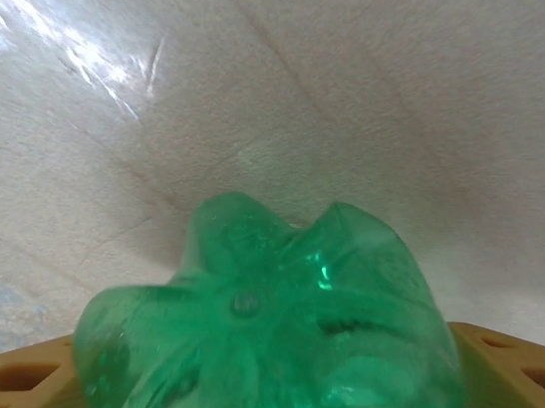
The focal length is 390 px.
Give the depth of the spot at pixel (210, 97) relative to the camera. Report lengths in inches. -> Approximately 3.1 inches.
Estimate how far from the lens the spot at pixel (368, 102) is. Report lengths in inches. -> Approximately 3.0 inches.
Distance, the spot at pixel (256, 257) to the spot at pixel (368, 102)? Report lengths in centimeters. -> Approximately 3.8 centimeters.
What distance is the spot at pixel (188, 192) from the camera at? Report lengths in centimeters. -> Approximately 9.4 centimeters.
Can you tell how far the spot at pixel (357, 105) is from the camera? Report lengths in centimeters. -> Approximately 7.8 centimeters.
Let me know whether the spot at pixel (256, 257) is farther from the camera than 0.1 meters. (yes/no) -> No.
